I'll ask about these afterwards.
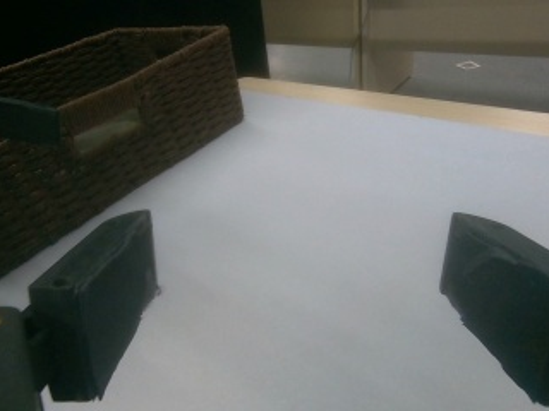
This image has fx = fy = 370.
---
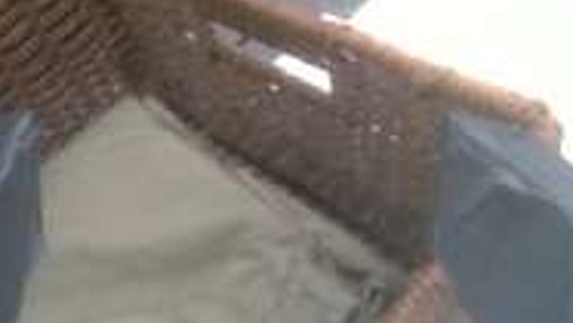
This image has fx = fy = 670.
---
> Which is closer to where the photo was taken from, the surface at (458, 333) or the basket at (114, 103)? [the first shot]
The surface at (458, 333) is nearer the lens.
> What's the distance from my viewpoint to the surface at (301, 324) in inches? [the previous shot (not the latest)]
Maybe 9.9 in.
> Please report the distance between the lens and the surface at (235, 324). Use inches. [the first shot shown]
Close to 10.2 in.
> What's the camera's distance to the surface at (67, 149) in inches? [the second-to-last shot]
Roughly 13.7 in.
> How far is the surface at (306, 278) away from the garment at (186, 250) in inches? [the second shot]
approx 2.6 in
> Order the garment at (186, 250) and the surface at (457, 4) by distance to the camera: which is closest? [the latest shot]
the garment at (186, 250)
